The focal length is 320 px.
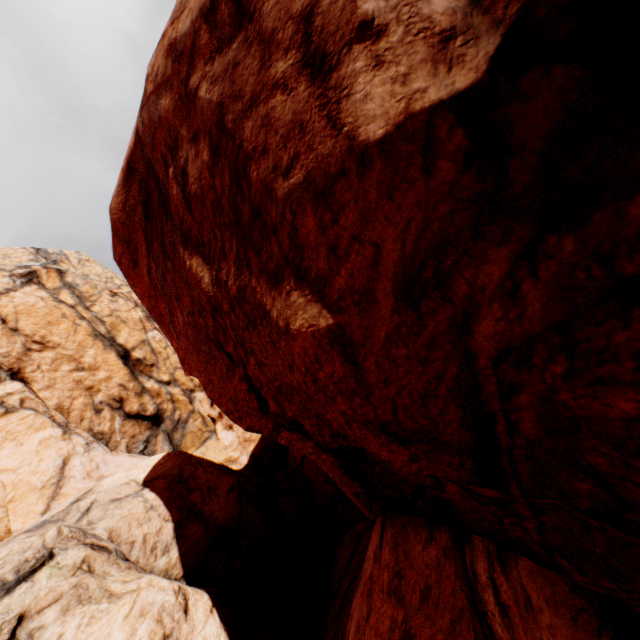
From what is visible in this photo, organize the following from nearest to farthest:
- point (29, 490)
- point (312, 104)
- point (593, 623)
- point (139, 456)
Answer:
point (312, 104)
point (593, 623)
point (29, 490)
point (139, 456)

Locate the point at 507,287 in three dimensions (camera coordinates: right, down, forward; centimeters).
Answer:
(144, -25, 245)

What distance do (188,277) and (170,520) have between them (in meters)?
8.30

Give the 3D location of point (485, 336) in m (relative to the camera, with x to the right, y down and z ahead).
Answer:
(1.41, 0.14, 2.72)

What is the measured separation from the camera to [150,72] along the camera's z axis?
4.91m

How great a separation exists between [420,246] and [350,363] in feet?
4.71

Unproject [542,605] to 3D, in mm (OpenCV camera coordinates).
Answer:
(3181, 4081, 4574)

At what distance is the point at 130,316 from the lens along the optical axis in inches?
1023

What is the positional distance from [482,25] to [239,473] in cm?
1664

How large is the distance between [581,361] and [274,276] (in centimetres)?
293

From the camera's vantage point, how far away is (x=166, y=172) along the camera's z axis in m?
5.25

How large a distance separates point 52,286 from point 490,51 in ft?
91.0

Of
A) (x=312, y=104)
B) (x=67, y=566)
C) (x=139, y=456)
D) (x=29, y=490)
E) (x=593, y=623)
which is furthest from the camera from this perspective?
(x=139, y=456)

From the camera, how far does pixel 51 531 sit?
7383mm

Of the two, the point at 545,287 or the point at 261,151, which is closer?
the point at 545,287

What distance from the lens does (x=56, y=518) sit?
842 cm

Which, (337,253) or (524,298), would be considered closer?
(524,298)

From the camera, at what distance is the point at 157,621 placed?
21.7ft

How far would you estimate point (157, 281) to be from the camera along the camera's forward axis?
22.1ft

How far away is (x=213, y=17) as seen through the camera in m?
3.97

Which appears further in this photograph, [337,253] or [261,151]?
[261,151]

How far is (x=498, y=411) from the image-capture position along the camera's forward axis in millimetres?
3021

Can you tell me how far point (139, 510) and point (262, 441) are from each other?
1681cm
